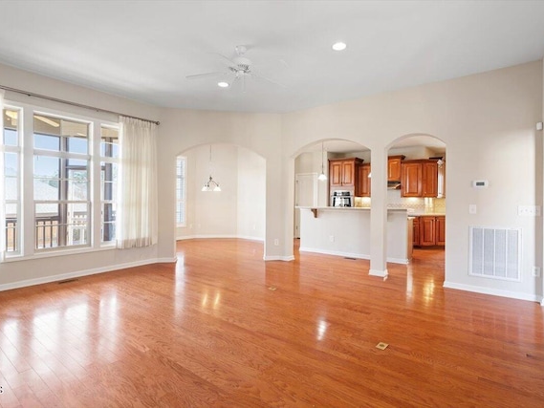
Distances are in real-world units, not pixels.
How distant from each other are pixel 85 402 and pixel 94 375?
1.11 ft

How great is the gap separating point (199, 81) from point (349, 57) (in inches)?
91.6

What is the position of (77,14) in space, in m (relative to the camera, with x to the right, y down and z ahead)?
(-1.96, -1.91, 3.14)

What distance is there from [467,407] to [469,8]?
3.36 meters

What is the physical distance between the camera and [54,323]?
3231mm

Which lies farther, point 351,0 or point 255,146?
point 255,146

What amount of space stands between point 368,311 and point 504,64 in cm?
372

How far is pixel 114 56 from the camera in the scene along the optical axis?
406cm

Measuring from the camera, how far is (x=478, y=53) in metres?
3.77

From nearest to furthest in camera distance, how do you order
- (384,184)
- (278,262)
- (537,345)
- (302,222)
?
(537,345)
(384,184)
(278,262)
(302,222)

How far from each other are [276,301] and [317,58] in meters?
3.20

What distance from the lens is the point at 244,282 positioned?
4.84 m

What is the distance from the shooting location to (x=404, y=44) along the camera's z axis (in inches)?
141

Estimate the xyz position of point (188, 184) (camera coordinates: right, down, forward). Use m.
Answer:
(-2.78, -0.64, 10.36)

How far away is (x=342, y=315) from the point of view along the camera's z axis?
3451mm

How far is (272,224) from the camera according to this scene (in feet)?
21.5

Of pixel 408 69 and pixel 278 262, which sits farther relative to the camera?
pixel 278 262

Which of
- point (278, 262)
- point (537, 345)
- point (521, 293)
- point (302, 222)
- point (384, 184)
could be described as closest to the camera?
point (537, 345)

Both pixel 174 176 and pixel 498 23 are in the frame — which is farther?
pixel 174 176

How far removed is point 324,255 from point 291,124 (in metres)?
3.05

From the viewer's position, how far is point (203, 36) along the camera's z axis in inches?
139

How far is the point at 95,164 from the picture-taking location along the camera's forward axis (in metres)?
5.41

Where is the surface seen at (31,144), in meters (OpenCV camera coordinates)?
(-3.58, -0.88, 4.64)
